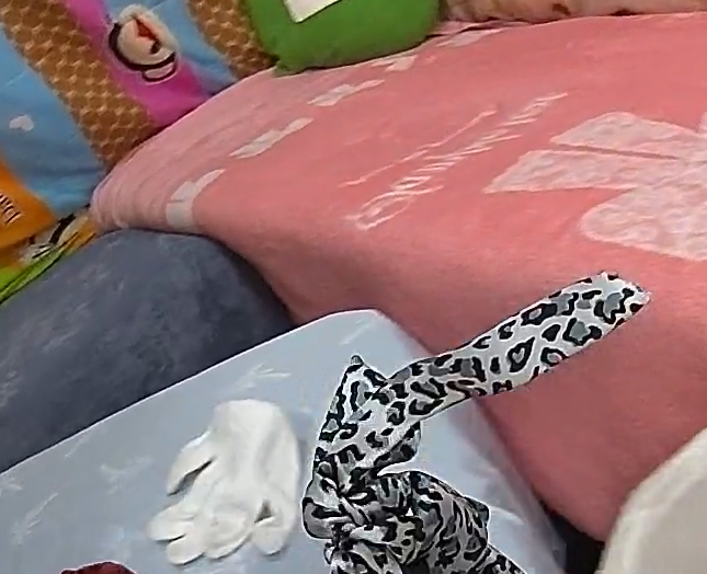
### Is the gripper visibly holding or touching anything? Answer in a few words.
No, not that can be seen

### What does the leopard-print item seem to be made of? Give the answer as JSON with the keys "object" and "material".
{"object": "leopard-print item", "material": "fabric"}

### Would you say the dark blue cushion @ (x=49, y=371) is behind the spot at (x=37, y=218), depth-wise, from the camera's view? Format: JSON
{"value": false}

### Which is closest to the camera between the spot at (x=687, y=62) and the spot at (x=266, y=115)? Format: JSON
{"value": "spot at (x=687, y=62)"}

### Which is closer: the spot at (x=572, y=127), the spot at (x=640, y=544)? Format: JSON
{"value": "spot at (x=640, y=544)"}

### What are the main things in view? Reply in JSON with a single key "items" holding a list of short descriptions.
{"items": ["white glove", "leopard-print cloth", "pink blanket", "light blue-grey padded surface", "dark blue-grey cushioned surface", "green cushion", "multicoloured patterned fabric", "dark red object at the bottom edge", "white object at the right edge"]}

